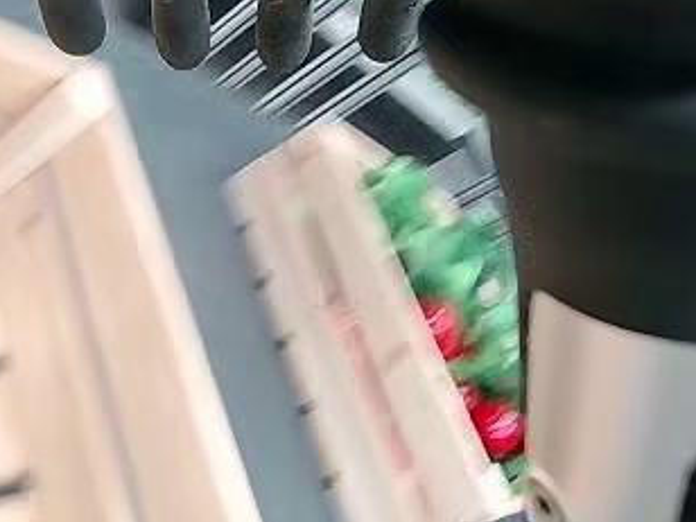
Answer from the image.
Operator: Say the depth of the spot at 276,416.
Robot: roughly 554 millimeters
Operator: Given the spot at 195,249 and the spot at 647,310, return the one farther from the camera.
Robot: the spot at 195,249
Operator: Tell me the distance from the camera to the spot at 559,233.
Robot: roughly 74 millimeters
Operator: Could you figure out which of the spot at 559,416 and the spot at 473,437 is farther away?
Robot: the spot at 473,437
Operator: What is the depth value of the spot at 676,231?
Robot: roughly 67 millimeters
